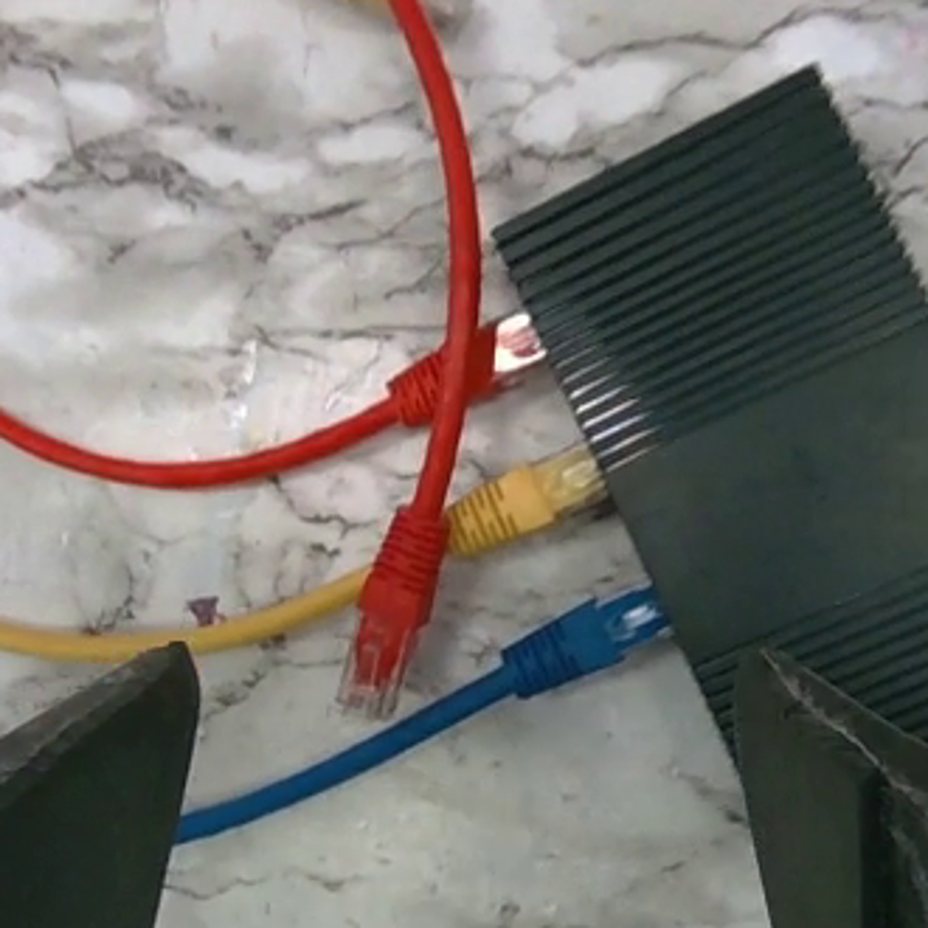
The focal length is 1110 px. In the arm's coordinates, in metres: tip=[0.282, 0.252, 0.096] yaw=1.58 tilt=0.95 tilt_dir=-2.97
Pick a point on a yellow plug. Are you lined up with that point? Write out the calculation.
Yellow plug: pixel (530, 499)
Where the gripper would land, going straight down: (551, 658)
Gap right in the picture: about -0.003 m
Gap up in the picture: about 0.031 m
Picture right, in the arm's axes = (cos(yaw), sin(yaw)) = (cos(1.58), sin(1.58)) = (-0.009, 1.000)
Picture up, in the arm's axes = (-sin(yaw), cos(yaw)) = (-1.000, -0.009)
Move = gap right * picture right + gap up * picture up = -0.003 * (-0.009, 1.000) + 0.031 * (-1.000, -0.009) = (-0.031, -0.003) m
New position = tip + move = (0.282, 0.252) + (-0.031, -0.003) = (0.251, 0.249) m
Length of the move = sqrt((-0.031)^2 + (-0.003)^2) = 0.031 m
Lined up (within 0.02 m)? 0.031 >= 0.02, so no
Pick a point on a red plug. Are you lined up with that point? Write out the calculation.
Red plug: pixel (403, 577)
Where the gripper would land, going straight down: (551, 658)
Gap right in the picture: about -0.027 m
Gap up in the picture: about 0.016 m
Picture right, in the arm's axes = (cos(yaw), sin(yaw)) = (cos(1.58), sin(1.58)) = (-0.009, 1.000)
Picture up, in the arm's axes = (-sin(yaw), cos(yaw)) = (-1.000, -0.009)
Move = gap right * picture right + gap up * picture up = -0.027 * (-0.009, 1.000) + 0.016 * (-1.000, -0.009) = (-0.016, -0.027) m
New position = tip + move = (0.282, 0.252) + (-0.016, -0.027) = (0.266, 0.225) m
Length of the move = sqrt((-0.016)^2 + (-0.027)^2) = 0.031 m
Lined up (within 0.02 m)? 0.031 >= 0.02, so no
